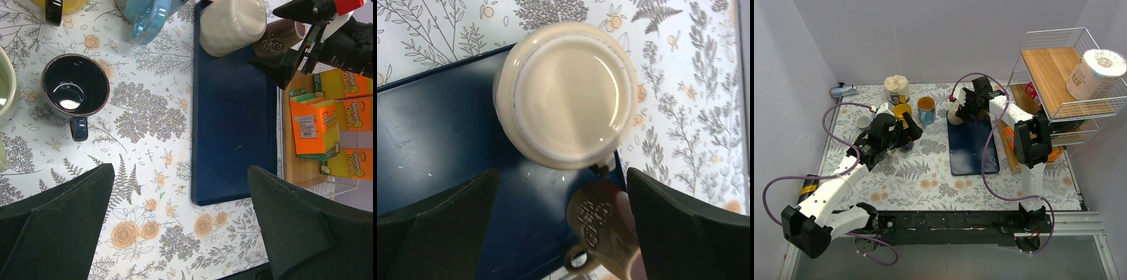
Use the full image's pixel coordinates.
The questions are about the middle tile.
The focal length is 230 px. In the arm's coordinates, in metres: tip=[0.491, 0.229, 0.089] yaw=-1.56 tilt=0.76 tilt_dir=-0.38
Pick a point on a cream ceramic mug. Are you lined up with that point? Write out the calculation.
Cream ceramic mug: at (566, 97)
Going straight down, the gripper lands at: (537, 150)
Offset right in the picture: about -0.003 m
Offset up in the picture: about 0.047 m
Picture right, in the arm's axes = (cos(yaw), sin(yaw)) = (cos(-1.56), sin(-1.56)) = (0.011, -1.000)
Picture up, in the arm's axes = (-sin(yaw), cos(yaw)) = (1.000, 0.011)
Move = offset right * picture right + offset up * picture up = -0.003 * (0.011, -1.000) + 0.047 * (1.000, 0.011) = (0.047, 0.004) m
Goal = tip + move = (0.491, 0.229) + (0.047, 0.004) = (0.538, 0.233) m
Length of the move = sqrt(0.047^2 + 0.004^2) = 0.047 m
Lined up (within 0.02 m)? 0.047 >= 0.02, so no
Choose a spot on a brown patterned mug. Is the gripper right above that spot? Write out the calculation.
Brown patterned mug: at (601, 225)
Going straight down, the gripper lands at: (537, 150)
Offset right in the picture: about 0.038 m
Offset up in the picture: about -0.053 m
Picture right, in the arm's axes = (cos(yaw), sin(yaw)) = (cos(-1.56), sin(-1.56)) = (0.011, -1.000)
Picture up, in the arm's axes = (-sin(yaw), cos(yaw)) = (1.000, 0.011)
Move = offset right * picture right + offset up * picture up = 0.038 * (0.011, -1.000) + (-0.053) * (1.000, 0.011) = (-0.053, -0.039) m
Goal = tip + move = (0.491, 0.229) + (-0.053, -0.039) = (0.438, 0.190) m
Length of the move = sqrt((-0.053)^2 + (-0.039)^2) = 0.066 m
Lined up (within 0.02 m)? 0.066 >= 0.02, so no
